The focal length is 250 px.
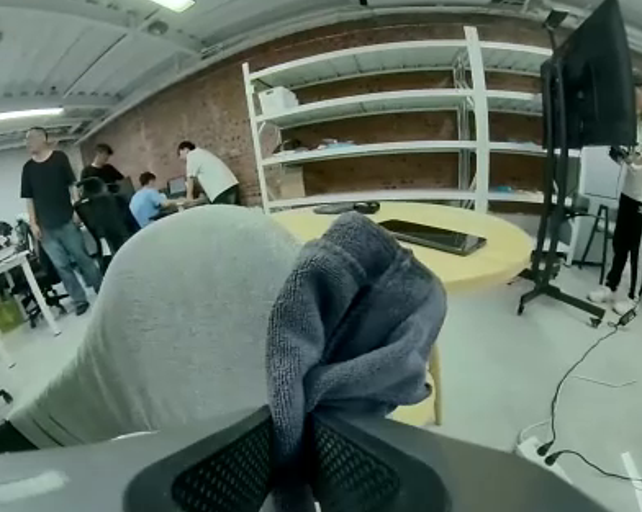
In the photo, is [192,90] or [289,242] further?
[192,90]

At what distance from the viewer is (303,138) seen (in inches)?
108.03

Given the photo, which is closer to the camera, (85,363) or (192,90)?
(85,363)

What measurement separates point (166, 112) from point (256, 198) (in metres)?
2.057

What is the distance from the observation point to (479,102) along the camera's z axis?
1.670m

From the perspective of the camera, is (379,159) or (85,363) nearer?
(85,363)

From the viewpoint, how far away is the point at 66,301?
6.694ft

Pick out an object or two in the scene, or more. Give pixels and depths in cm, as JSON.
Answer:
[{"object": "cloth", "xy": [352, 316], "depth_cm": 10.1}]

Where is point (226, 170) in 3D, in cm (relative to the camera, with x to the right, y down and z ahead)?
(-116.6, -109.9, 296.7)

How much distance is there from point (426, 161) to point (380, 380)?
2.829 m

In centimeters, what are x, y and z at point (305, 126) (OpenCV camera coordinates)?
(-15.6, -147.2, 270.1)

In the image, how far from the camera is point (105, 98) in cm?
302.1

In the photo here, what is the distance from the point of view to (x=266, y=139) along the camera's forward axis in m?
2.852

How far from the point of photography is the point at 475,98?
5.475 feet

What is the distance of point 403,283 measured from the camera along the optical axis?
0.348 ft

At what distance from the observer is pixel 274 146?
2858mm

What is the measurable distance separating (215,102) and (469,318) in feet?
11.990

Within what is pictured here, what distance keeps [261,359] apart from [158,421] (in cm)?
22.2
